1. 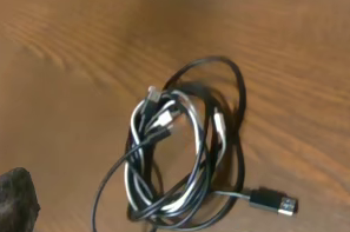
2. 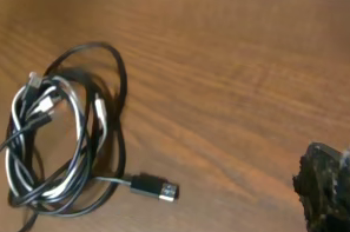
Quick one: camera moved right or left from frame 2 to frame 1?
left

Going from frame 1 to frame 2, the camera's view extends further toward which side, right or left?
right

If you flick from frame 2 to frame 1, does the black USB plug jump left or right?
right

